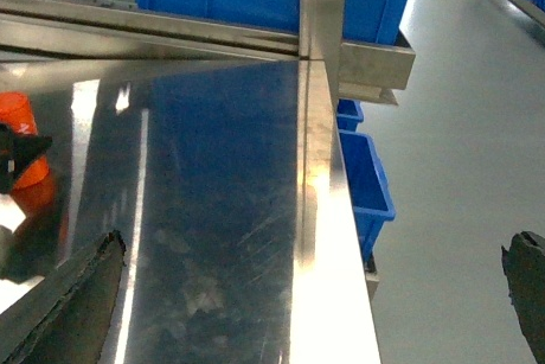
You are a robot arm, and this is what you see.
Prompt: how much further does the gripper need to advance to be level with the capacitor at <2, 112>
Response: Approx. 29.3 centimetres.

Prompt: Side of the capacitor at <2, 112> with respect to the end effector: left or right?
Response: Left.

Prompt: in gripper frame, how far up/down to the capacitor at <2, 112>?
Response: Down by 11.9 centimetres.

